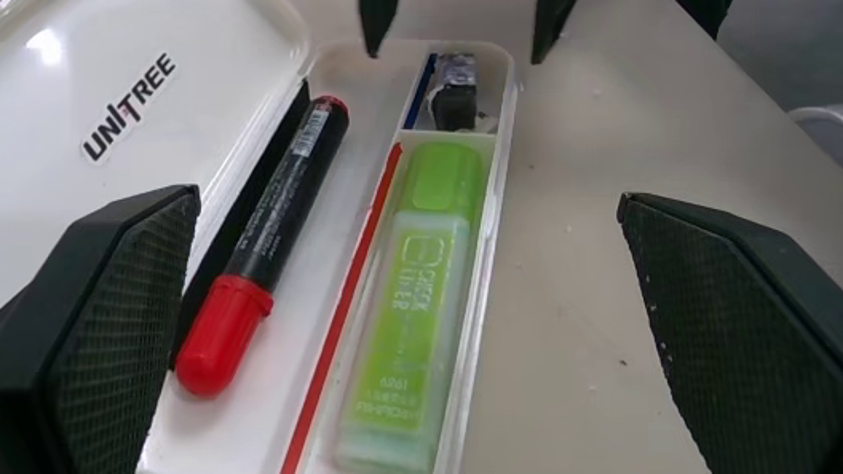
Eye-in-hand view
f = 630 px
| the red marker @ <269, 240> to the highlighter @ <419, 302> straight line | 0.05 metres |
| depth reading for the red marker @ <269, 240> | 0.20 metres |
